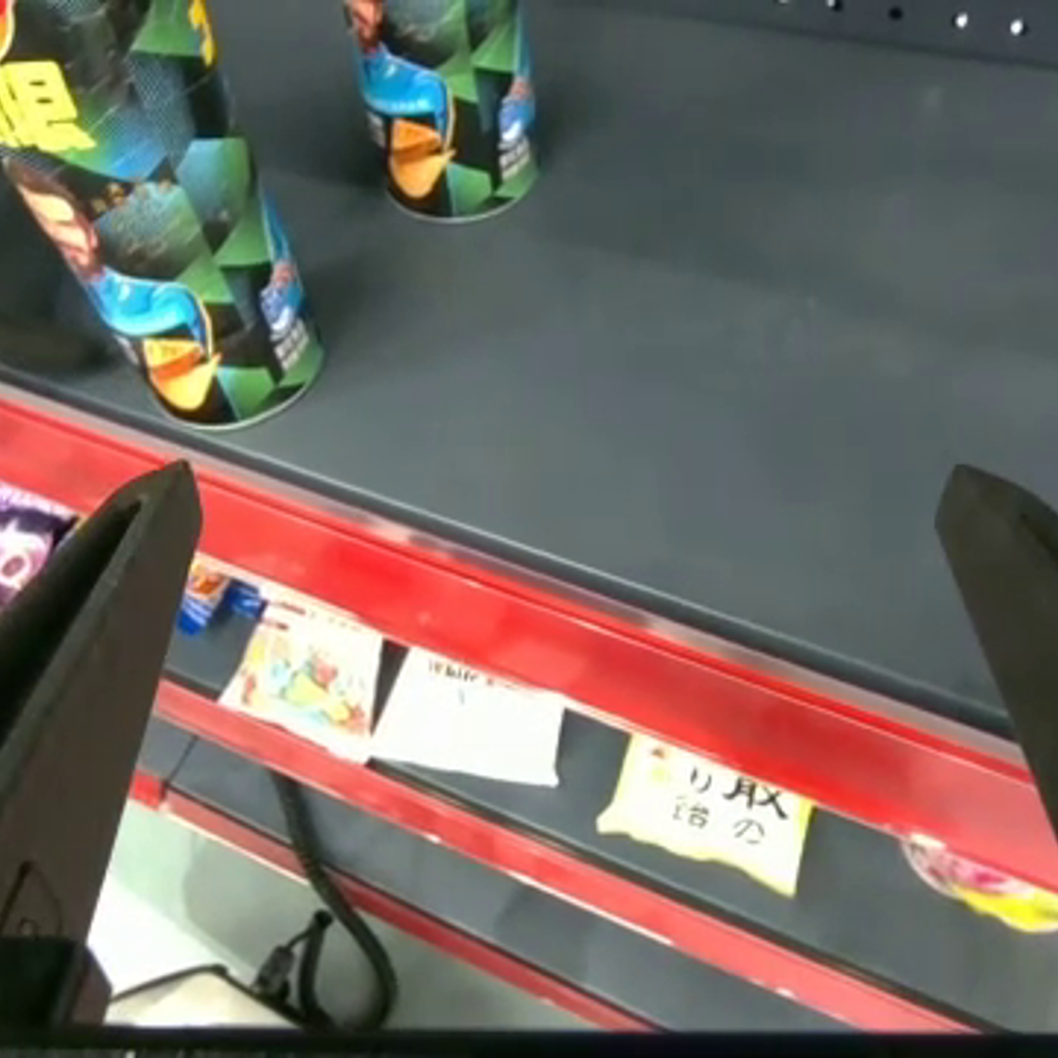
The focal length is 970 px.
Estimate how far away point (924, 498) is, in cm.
29.4
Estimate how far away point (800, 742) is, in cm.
27.8
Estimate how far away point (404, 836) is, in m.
1.058
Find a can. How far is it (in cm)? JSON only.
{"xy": [86, 83], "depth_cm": 22.1}
